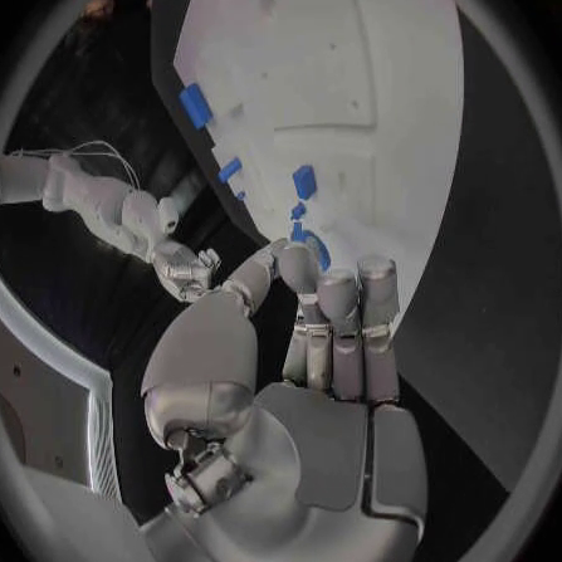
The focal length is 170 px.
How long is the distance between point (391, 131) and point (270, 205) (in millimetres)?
220

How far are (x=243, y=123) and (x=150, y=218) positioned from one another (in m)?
0.24

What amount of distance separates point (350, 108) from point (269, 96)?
81mm

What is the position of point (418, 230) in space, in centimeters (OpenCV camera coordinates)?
(9.9, -3.0, 9.6)

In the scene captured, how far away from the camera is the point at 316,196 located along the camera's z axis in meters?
0.16

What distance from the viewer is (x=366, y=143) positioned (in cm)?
9.1

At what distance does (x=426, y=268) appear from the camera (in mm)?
109

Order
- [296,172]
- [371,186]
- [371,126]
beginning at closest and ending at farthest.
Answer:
[371,126] < [371,186] < [296,172]

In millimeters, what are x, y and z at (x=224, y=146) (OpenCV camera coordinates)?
(-96, -185, 244)

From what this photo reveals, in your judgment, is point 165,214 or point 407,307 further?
point 165,214

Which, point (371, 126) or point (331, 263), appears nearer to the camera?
point (371, 126)

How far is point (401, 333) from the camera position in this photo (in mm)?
188

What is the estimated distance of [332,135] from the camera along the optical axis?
4.22 inches

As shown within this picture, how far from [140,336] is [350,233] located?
1396 millimetres

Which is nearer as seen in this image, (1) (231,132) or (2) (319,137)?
(2) (319,137)

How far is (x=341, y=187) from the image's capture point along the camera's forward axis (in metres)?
0.13

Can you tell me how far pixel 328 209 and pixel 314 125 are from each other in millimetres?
70

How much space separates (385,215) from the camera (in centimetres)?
11.5

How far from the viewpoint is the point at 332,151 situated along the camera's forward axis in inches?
4.32

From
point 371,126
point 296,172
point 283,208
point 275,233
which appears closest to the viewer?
point 371,126

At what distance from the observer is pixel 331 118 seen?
91 millimetres

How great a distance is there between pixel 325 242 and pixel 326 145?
0.11m

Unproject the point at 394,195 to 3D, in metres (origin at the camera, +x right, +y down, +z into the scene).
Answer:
(0.080, -0.049, 0.098)
